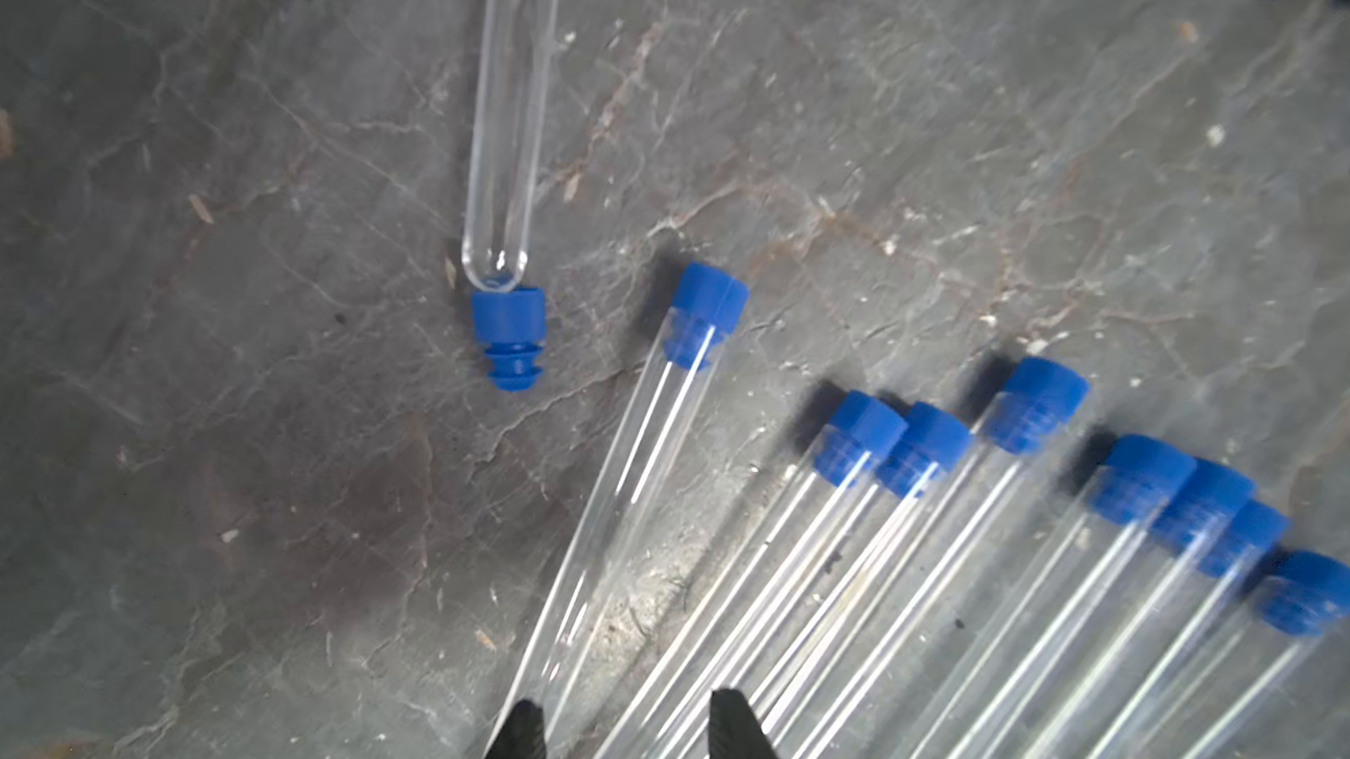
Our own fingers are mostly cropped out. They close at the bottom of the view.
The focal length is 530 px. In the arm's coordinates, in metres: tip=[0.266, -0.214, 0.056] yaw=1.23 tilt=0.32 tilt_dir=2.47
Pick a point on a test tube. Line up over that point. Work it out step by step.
Test tube: pixel (699, 325)
Where the gripper would land: (600, 607)
Error right in the picture: about 0.021 m
Error up in the picture: about 0.068 m
Picture right, in the arm's axes = (cos(yaw), sin(yaw)) = (cos(1.23), sin(1.23)) = (0.334, 0.942)
Picture up, in the arm's axes = (-sin(yaw), cos(yaw)) = (-0.942, 0.334)
Move = error right * picture right + error up * picture up = 0.021 * (0.334, 0.942) + 0.068 * (-0.942, 0.334) = (-0.057, 0.042) m
Target = tip + move = (0.266, -0.214) + (-0.057, 0.042) = (0.209, -0.172) m
Distance to move = sqrt((-0.057)^2 + 0.042^2) = 0.071 m
Lined up to begin with (within 0.02 m)? 0.071 >= 0.02, so no
